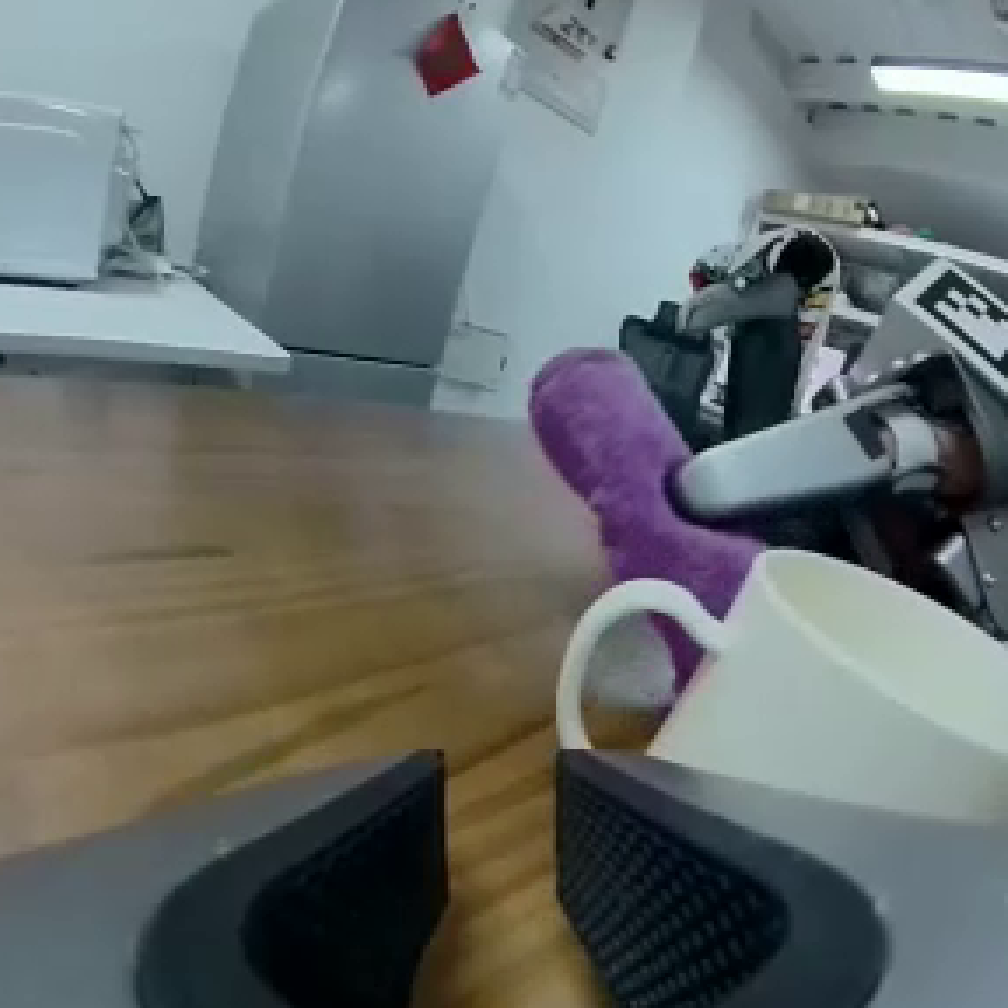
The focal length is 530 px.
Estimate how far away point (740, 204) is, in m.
2.607
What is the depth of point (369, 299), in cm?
116.6
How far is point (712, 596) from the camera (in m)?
0.171
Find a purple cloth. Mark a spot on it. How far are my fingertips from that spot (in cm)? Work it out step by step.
Where the fingertips would meet: pixel (531, 737), depth: about 11.0 cm
Purple cloth: pixel (607, 432), depth: about 19.4 cm
Ahead = object depth - fingertip depth = 19.4 - 11.0 = 8.4 cm
Right of the fingertips: about 3.4 cm
Down from the fingertips: about -7.7 cm
Distance = sqrt(ahead^2 + right^2 + down^2) = sqrt(8.4^2 + 3.4^2 + (-7.7)^2) = 11.9 cm
